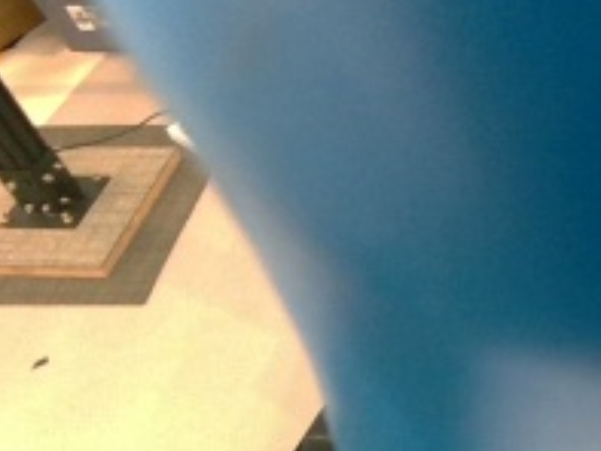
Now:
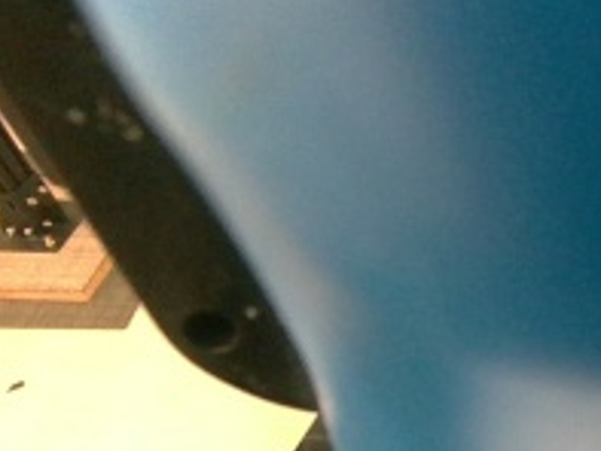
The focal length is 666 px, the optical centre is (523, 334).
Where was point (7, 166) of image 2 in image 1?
[22, 143]
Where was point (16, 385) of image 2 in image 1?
[40, 361]
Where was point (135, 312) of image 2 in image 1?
[153, 287]
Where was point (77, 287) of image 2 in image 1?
[96, 264]
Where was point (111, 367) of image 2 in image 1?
[131, 343]
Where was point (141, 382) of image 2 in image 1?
[161, 358]
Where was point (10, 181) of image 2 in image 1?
[26, 158]
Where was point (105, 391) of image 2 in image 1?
[126, 367]
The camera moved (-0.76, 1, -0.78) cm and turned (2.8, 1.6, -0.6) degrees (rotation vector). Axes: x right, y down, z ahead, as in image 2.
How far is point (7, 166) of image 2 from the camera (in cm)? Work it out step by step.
Match in image 1: (22, 143)
Lens distortion: too large to triangulate
Depth ≈ 140.8 cm
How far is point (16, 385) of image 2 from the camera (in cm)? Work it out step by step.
Match in image 1: (40, 361)
Lens distortion: too large to triangulate
Depth ≈ 123.8 cm
